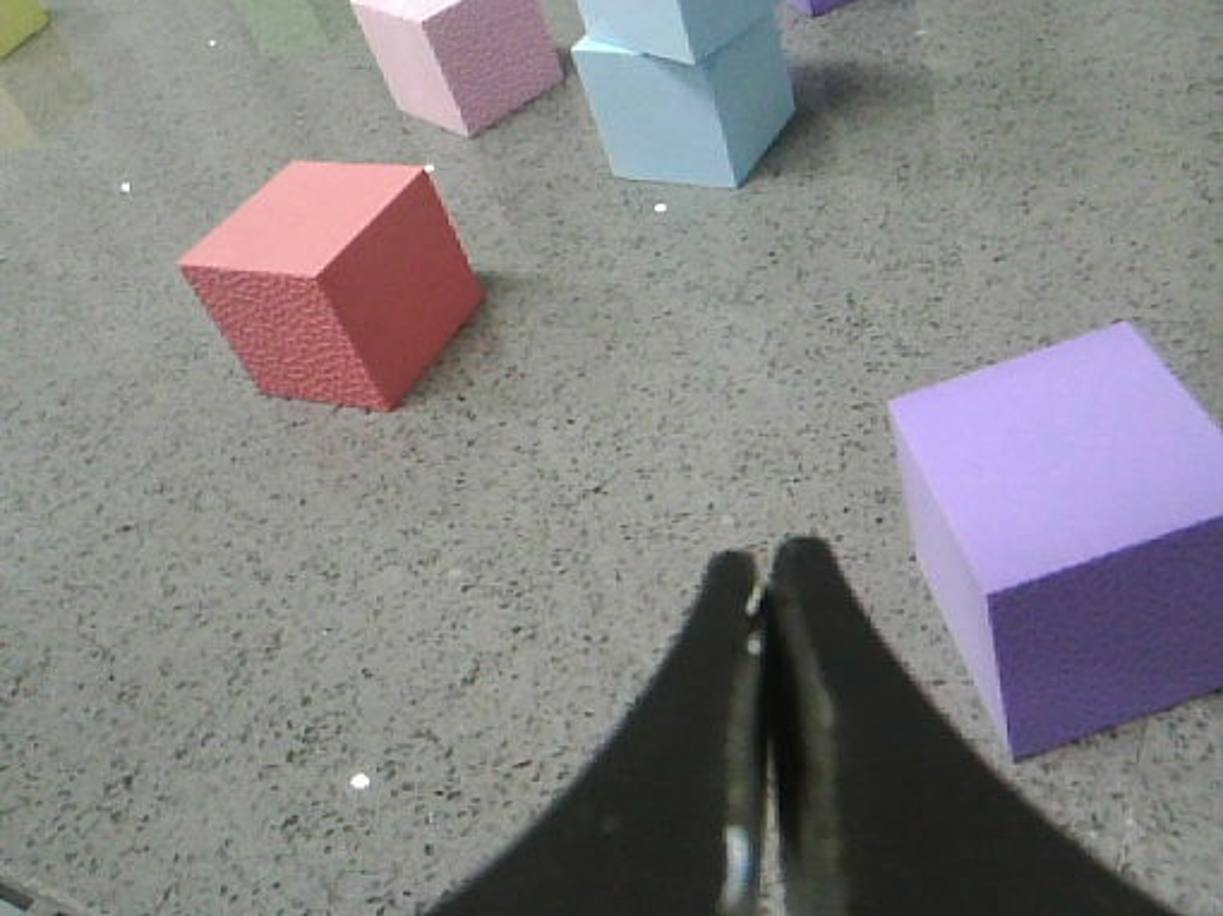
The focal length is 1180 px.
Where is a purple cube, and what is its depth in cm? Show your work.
Position in the image: (1089, 519)
Edges: (1034, 354), (1160, 709)
Span in pixels = √((1160 - 1034)² + (709 - 354)²) = 377 px
Actual span ≈ 8.3 cm
Distance = focal length · actual span / span in pixels = 1180 · 8.3 / 377 = 26.0 cm
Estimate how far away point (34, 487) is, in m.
0.41
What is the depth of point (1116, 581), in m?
0.24
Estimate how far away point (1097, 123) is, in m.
0.46
